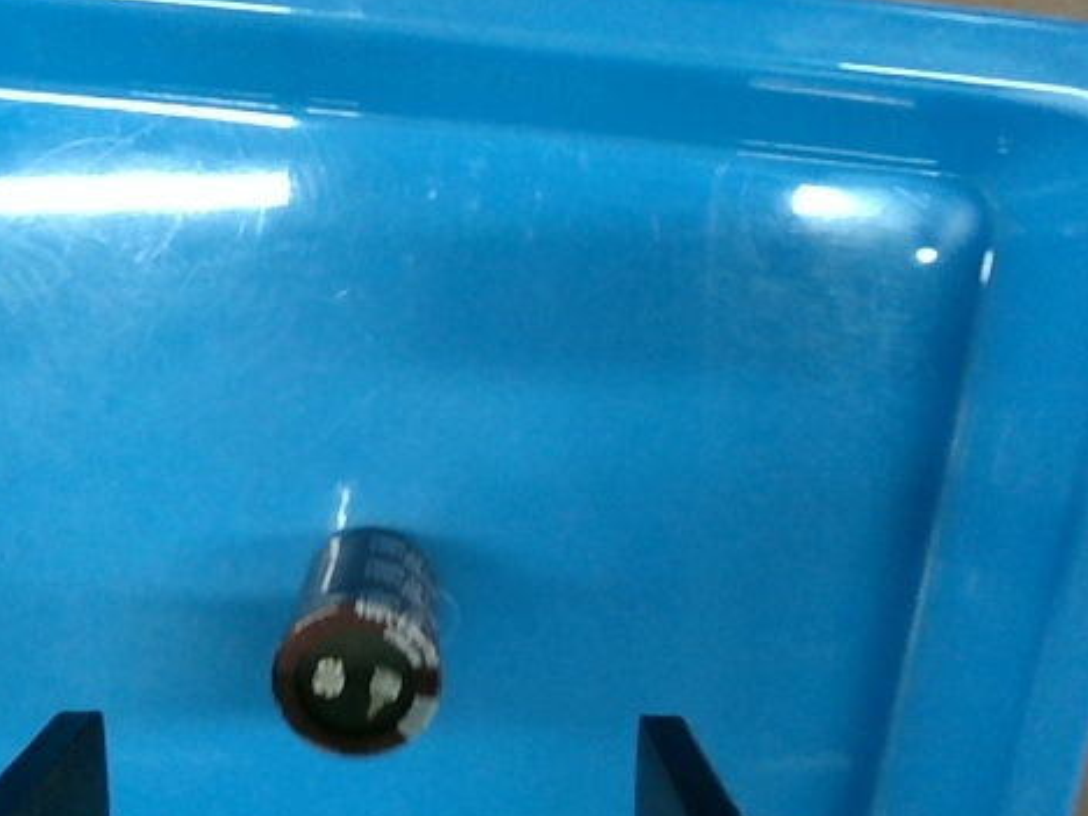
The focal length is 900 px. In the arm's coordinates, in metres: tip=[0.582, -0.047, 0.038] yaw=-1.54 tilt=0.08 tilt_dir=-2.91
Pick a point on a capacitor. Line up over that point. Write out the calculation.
Capacitor: pixel (359, 645)
Where the gripper would land: (371, 769)
Gap right in the picture ~ -0.002 m
Gap up in the picture ~ 0.024 m
Picture right, in the arm's axes = (cos(yaw), sin(yaw)) = (cos(-1.54), sin(-1.54)) = (0.031, -1.000)
Picture up, in the arm's axes = (-sin(yaw), cos(yaw)) = (1.000, 0.031)
Move = gap right * picture right + gap up * picture up = -0.002 * (0.031, -1.000) + 0.024 * (1.000, 0.031) = (0.024, 0.003) m
New position = tip + move = (0.582, -0.047) + (0.024, 0.003) = (0.606, -0.044) m
Length of the move = sqrt(0.024**2 + 0.003**2) = 0.024 m
Lined up before moving (within 0.02 m)? 0.024 >= 0.02, so no
